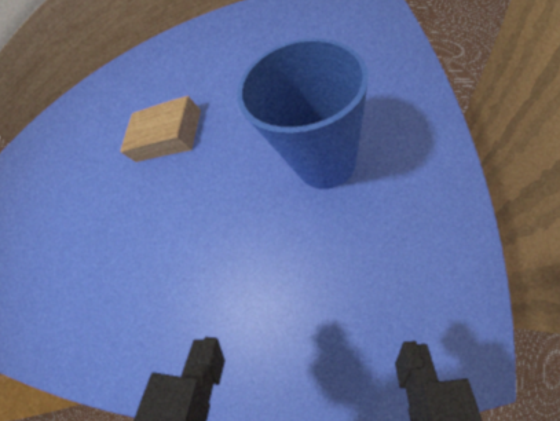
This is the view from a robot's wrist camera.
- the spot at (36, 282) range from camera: 31.4 centimetres
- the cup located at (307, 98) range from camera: 19.8 centimetres
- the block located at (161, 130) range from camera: 26.2 centimetres
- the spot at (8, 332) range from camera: 32.0 centimetres
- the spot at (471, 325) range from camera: 16.4 centimetres
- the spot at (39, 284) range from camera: 31.0 centimetres
